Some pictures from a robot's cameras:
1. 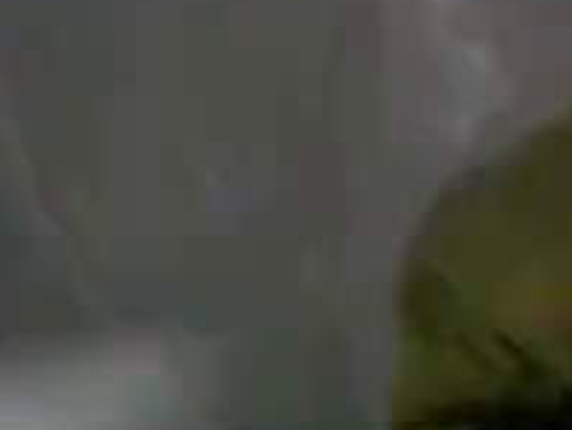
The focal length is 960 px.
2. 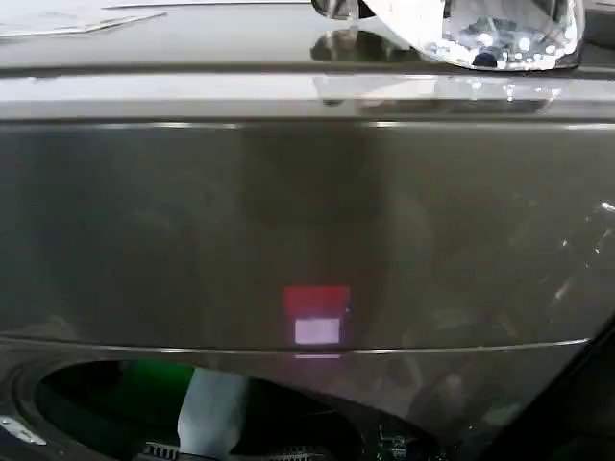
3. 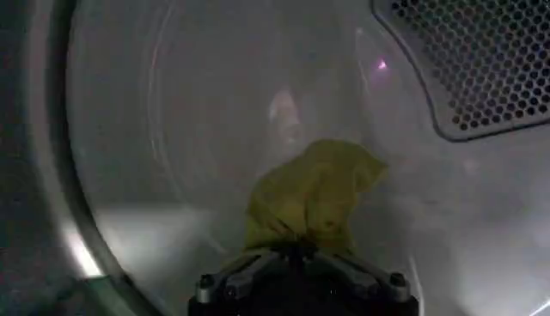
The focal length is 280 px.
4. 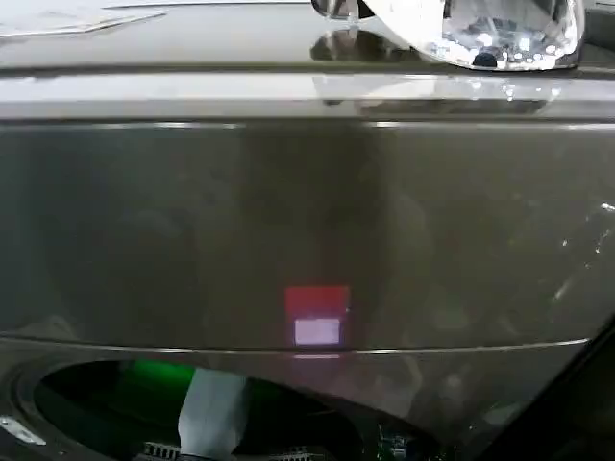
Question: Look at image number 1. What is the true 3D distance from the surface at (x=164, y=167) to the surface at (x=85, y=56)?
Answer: 4.5 centimeters

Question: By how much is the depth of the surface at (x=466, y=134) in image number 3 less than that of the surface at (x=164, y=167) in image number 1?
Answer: 6.3 centimeters

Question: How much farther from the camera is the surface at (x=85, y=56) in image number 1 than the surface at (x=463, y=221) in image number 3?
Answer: 5.6 centimeters

